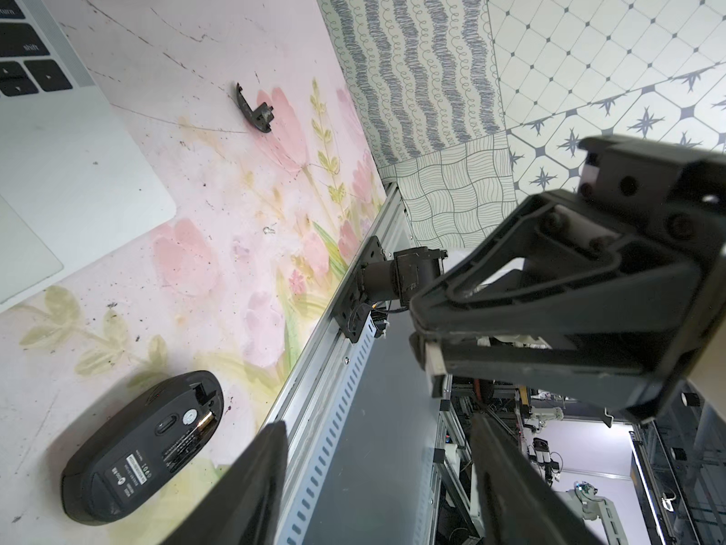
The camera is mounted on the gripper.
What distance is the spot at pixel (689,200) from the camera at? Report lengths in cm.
The spot at pixel (689,200) sits about 9.0 centimetres away.
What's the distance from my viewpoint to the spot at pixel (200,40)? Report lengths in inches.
Somewhere near 12.2 inches.
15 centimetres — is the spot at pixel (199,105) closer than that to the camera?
Nope
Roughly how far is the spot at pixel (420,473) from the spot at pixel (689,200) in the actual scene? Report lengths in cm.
Around 70.7 centimetres, point to point.
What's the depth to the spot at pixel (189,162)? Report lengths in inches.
Roughly 11.3 inches from the viewpoint.
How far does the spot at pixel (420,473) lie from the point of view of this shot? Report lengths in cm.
I'd say 65.7 centimetres.
